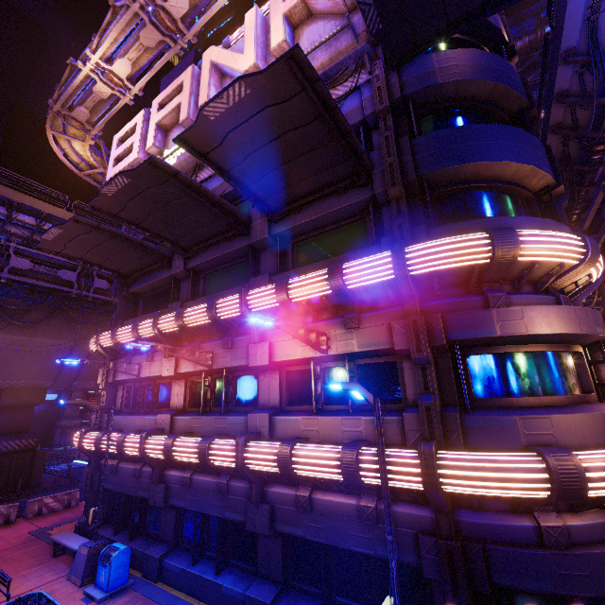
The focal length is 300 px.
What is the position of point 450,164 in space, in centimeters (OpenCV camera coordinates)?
(405, -379, 829)

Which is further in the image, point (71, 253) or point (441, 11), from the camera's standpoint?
point (71, 253)

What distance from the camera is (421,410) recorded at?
688 cm

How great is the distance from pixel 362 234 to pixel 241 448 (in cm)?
752

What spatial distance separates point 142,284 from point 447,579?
640 inches

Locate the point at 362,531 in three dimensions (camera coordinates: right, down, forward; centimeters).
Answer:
(144, 550, 725)

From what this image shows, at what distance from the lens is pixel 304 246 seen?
36.8 ft

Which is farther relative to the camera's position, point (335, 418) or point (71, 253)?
point (71, 253)

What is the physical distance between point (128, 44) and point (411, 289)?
20393 mm

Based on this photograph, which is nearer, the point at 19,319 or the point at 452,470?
the point at 452,470

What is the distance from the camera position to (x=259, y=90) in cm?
689

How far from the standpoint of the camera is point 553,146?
12109 mm

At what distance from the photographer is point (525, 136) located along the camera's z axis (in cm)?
866

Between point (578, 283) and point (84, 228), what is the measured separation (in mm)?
16816

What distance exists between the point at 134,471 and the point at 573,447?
568 inches

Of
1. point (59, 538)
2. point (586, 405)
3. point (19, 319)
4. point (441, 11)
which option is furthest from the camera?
point (19, 319)

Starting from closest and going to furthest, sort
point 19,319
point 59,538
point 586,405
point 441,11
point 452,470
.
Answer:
point 452,470, point 586,405, point 441,11, point 59,538, point 19,319

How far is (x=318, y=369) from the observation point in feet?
31.0

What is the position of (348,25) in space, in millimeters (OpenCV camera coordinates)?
(1518, -9155, 10016)

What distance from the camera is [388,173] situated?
8.79m

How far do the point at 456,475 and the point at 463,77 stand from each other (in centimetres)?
1076

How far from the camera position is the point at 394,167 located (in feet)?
28.5

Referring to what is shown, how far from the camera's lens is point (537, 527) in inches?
232
